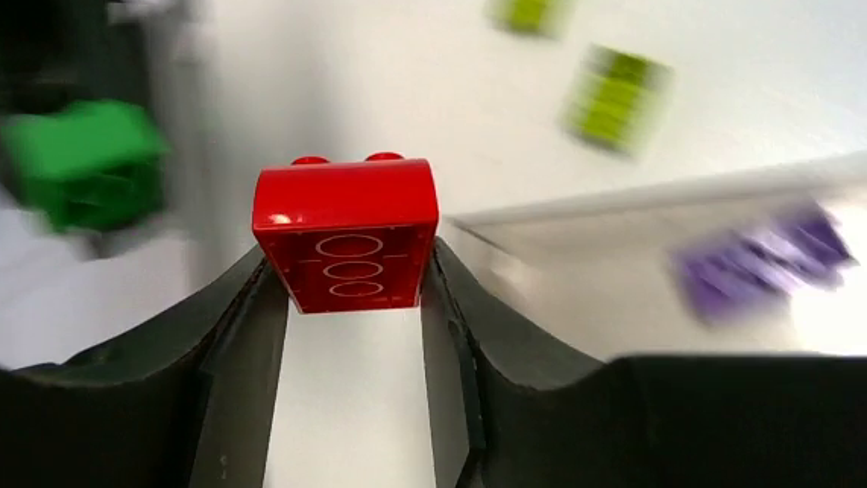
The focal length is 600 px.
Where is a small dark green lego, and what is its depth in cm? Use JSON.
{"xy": [88, 158], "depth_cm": 16.4}
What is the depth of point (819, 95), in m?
0.278
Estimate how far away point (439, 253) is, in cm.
13.1
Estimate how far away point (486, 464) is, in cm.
6.3
